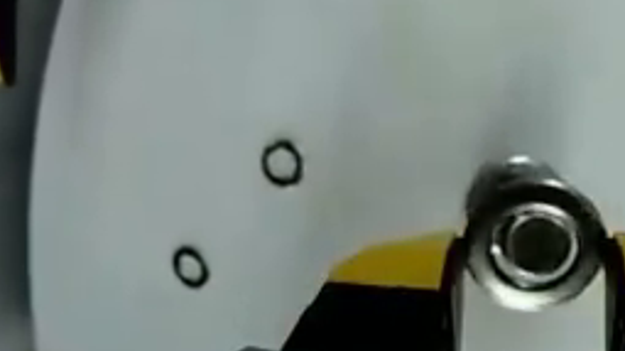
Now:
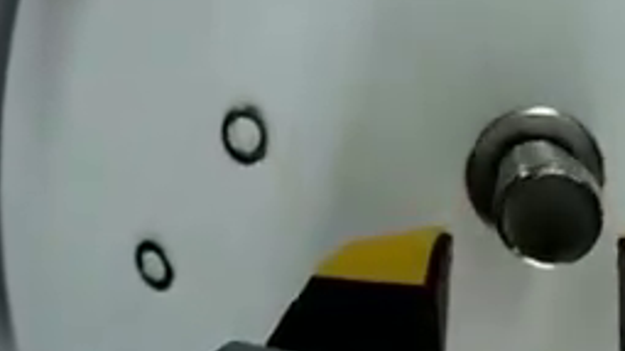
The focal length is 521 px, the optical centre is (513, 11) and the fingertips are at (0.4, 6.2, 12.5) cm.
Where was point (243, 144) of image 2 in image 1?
[280, 171]
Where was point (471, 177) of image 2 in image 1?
[472, 200]
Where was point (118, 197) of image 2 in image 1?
[155, 205]
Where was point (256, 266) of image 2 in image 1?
[282, 267]
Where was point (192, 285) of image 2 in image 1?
[225, 284]
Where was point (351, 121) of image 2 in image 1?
[371, 142]
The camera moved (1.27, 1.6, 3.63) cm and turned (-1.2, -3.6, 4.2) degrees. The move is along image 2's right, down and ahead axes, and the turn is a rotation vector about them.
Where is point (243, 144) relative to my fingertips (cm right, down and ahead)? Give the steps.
Same point in image 1: (280, 171)
Lens distortion: too large to triangulate
Depth by eye ≈ 14.7 cm
Right of the camera ≈ -8.6 cm
Down from the camera ≈ 4.3 cm
Offset = (right, down, depth) - fingertips = (-8.6, 4.3, 14.7) - (0.4, 6.2, 12.5) = (-9.0, -1.9, 2.2) cm
Between the fingers? no
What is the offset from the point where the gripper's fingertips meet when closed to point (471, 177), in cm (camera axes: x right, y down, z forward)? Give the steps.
Same point in image 1: (472, 200)
Lens distortion: small
With the camera's turn undone = (472, 200) rotated by (1.2, 3.6, -4.2) degrees = (518, 189)
Disparity in x = 518 - 471 = 47 px
Pixels from centre = 518 - 513 = 5 px
Depth = (focal length × move right - pixels from centre × move ahead) / disparity = (521 × 1.27 - 5 × 3.63) / 47 = (661.67 - 18.15) / 47 = 643.52 / 47 = 13.7 cm
Right of the camera = (x - centre x) × depth / focal length = (471 - 513) × 13.7 / 521 = -1.1 cm
Down from the camera = (y - centre y) × depth / focal length = (177 - 11) × 13.7 / 521 = 4.4 cm
Offset = (right, down, depth) - fingertips = (-1.1, 4.4, 13.7) - (0.4, 6.2, 12.5) = (-1.5, -1.8, 1.2) cm
Between the fingers? maybe
